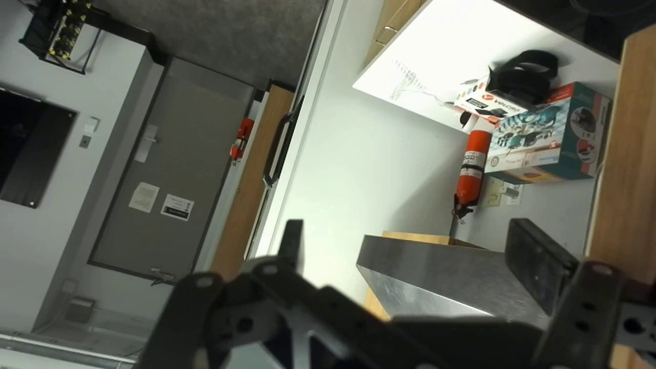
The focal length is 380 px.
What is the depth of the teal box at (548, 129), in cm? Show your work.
Physical span ≈ 27.0 cm
Endpoints: (539, 181), (556, 89)
Span in pixels = √((556 - 539)² + (181 - 89)²) = 94 px
Depth = focal length · physical span / span in pixels = 380 · 27.0 / 94 = 109.1 cm
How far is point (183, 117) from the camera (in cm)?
425.8
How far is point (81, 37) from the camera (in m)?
3.833
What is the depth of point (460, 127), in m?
1.541
